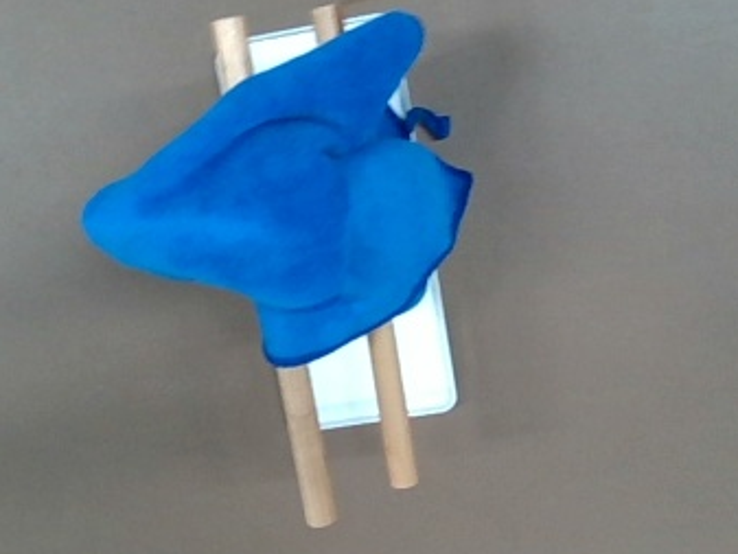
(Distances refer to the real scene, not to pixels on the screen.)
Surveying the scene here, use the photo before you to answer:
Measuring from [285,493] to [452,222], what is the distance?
22.2cm

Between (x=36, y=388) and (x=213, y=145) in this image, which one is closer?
(x=213, y=145)

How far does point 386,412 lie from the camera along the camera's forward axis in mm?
426

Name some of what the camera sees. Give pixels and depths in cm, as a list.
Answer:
- rack (419, 368): 52.0 cm
- towel (285, 202): 34.8 cm

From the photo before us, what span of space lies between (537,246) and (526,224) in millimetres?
15

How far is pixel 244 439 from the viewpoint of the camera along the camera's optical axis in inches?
21.28

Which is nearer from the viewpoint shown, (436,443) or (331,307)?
(331,307)

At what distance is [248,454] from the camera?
543 mm

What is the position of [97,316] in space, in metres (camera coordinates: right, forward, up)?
(-0.170, 0.529, -0.025)

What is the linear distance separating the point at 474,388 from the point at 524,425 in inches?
1.56

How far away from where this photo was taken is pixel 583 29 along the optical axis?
48.1cm

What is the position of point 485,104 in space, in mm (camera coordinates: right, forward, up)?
(67, 492, 100)

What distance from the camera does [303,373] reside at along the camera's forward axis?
1.296 feet

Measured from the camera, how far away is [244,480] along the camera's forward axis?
21.51 inches

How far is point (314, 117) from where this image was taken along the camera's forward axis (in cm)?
36.4

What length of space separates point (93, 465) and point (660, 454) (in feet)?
1.184

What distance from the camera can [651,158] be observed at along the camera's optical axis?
0.494 meters
